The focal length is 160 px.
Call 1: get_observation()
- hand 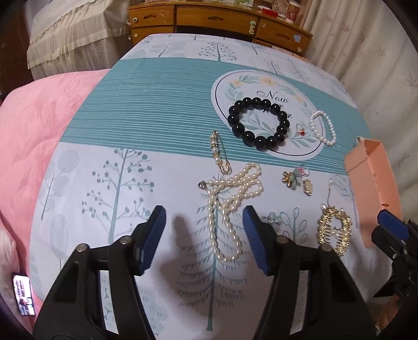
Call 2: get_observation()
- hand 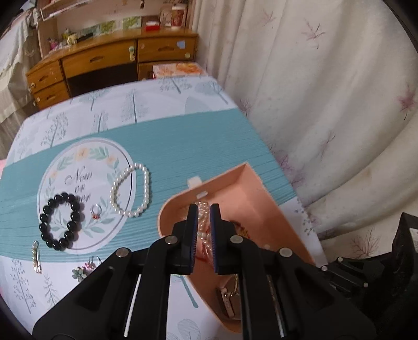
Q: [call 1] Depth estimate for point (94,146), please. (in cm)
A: The depth is 17.0 cm.
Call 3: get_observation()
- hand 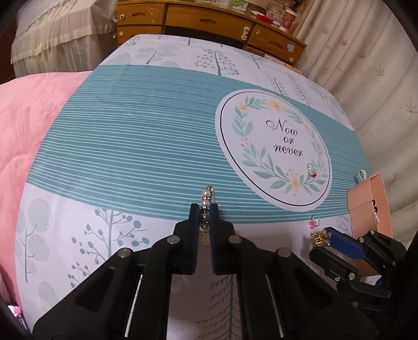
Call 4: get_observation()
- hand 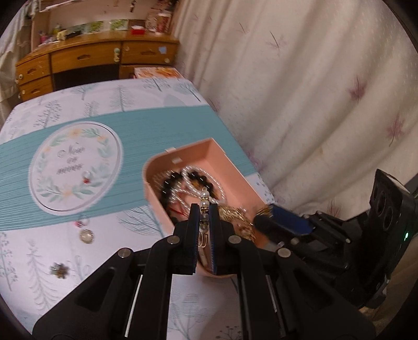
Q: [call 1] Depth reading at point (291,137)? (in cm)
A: It's roughly 20.2 cm from the lens.
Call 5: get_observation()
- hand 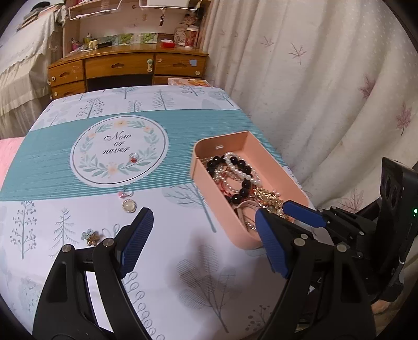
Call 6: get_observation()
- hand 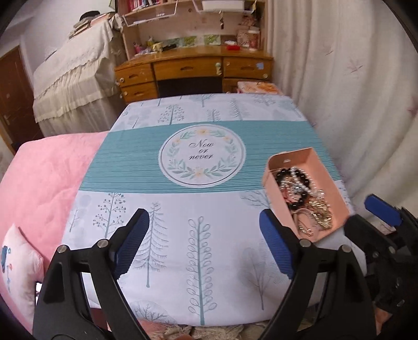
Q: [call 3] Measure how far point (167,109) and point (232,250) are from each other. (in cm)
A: About 16.7 cm, straight-line.
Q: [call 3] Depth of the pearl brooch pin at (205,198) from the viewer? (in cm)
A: Close to 13.9 cm.
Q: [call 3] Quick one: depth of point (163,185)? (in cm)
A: Somewhere near 13.9 cm.
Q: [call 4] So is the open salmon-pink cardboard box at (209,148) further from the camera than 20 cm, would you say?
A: Yes.
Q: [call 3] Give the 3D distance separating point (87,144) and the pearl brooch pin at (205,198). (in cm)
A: Approximately 13.8 cm.
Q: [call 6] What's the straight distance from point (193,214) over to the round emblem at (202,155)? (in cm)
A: It comes to 14.3 cm.
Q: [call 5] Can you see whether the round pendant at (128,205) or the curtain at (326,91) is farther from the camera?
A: The curtain sits farther back.
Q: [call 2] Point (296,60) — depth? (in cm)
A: Roughly 24.6 cm.
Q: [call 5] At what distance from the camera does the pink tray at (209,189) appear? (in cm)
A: That's 21.3 cm.
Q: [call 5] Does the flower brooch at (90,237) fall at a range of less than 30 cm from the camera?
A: Yes.
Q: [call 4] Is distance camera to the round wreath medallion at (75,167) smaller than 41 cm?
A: Yes.
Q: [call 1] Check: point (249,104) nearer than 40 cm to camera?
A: Yes.
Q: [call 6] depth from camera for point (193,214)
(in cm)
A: Its depth is about 28.0 cm.
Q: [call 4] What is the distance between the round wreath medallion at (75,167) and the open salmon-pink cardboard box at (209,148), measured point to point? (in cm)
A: I get 24.0 cm.
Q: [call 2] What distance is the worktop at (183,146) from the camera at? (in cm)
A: It's about 27.2 cm away.
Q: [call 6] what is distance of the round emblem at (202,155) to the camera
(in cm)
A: The round emblem at (202,155) sits about 37.1 cm away.
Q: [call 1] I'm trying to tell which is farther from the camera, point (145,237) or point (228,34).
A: That's point (228,34).
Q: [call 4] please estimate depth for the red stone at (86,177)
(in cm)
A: Roughly 20.5 cm.
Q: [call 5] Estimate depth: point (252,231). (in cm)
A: The camera is 20.9 cm from point (252,231).
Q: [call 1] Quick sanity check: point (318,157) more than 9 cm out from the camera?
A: Yes.
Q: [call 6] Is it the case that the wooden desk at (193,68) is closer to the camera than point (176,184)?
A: No.
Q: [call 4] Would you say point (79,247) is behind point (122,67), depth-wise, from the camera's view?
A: No.
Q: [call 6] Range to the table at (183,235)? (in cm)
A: Looks like 25.4 cm.
